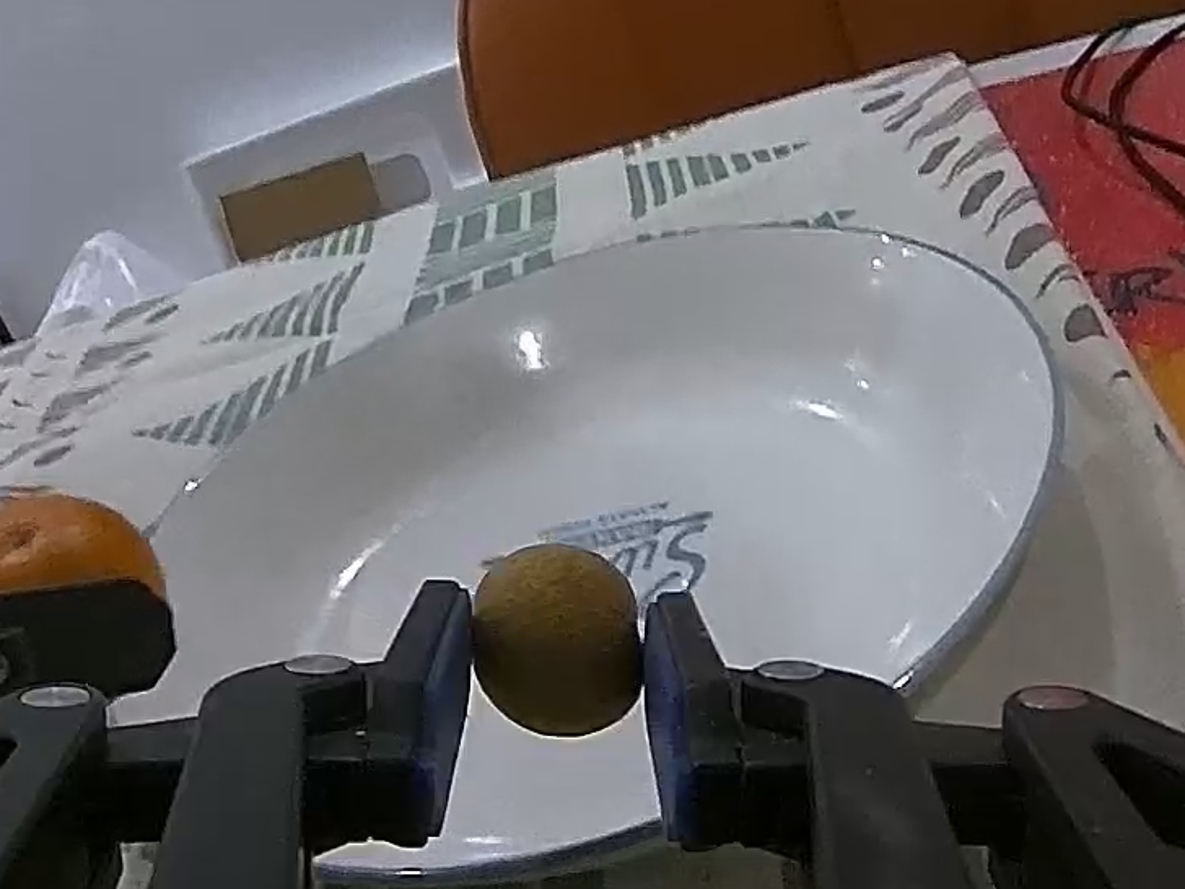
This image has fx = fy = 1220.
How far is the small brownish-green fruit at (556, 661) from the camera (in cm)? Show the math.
Actual size ≈ 2.2 cm
Endpoints: (551, 544), (560, 737)
Size in the image = √((560 − 551)² + (737 − 544)²) = 193 px
Distance = focal length × actual size ÷ size in the image = 1220 × 2.2 ÷ 193 = 13.9 cm
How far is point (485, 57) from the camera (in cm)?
68.0
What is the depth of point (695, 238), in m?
0.315
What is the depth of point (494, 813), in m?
0.204
